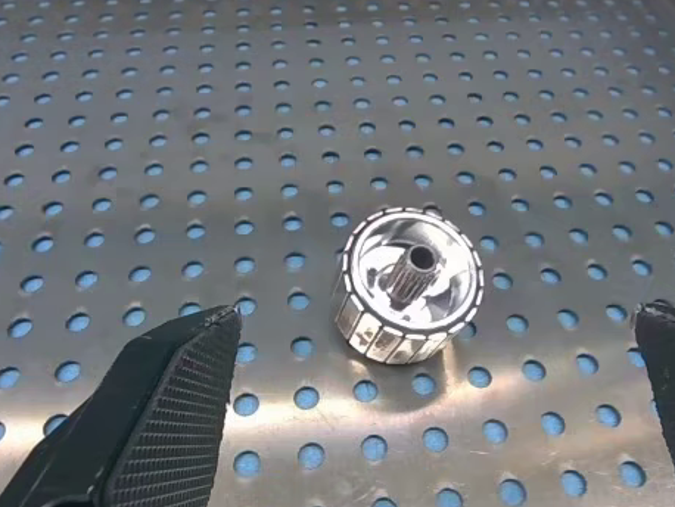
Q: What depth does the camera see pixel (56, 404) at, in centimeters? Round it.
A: Looks like 20 centimeters.
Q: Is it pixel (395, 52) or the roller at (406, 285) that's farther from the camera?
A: My answer is pixel (395, 52).
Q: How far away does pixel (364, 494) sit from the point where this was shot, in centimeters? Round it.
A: Approximately 19 centimeters.
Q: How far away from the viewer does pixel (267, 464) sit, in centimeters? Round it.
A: The camera is 19 centimeters from pixel (267, 464).
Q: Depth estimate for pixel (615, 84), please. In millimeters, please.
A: About 318 millimeters from the camera.
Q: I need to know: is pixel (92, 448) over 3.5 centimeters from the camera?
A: Yes
